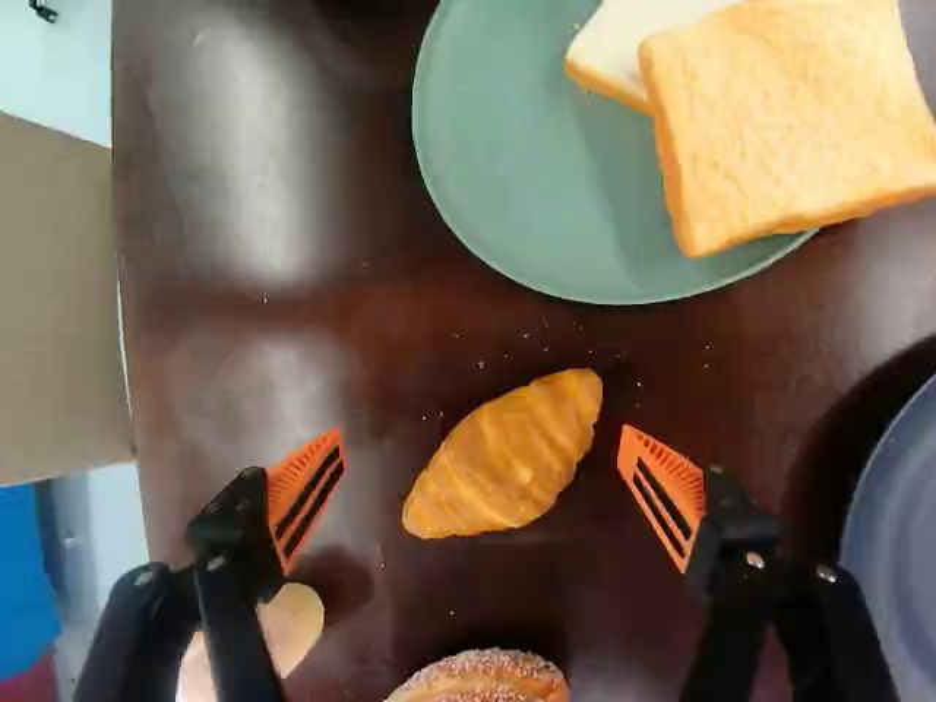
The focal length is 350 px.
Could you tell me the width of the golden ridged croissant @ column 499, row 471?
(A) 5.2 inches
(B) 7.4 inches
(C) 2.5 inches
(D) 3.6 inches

(C)

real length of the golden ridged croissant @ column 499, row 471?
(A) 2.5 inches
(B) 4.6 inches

(B)

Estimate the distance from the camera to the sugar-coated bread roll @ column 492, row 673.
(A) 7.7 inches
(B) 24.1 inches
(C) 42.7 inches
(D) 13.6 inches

(A)

